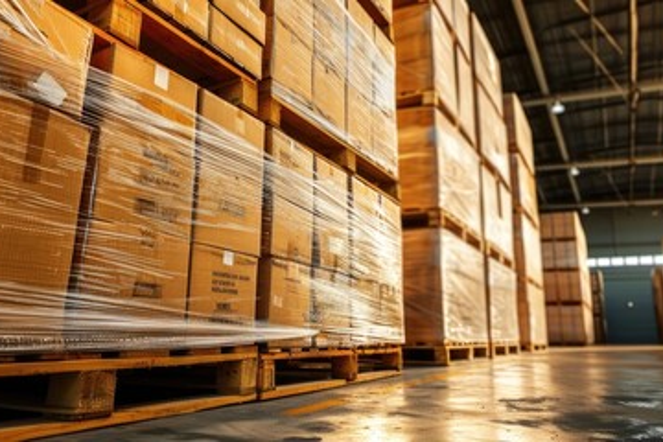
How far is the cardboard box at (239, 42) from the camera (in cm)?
266.3
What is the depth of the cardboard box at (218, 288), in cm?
228.5
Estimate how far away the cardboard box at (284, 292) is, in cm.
265.2
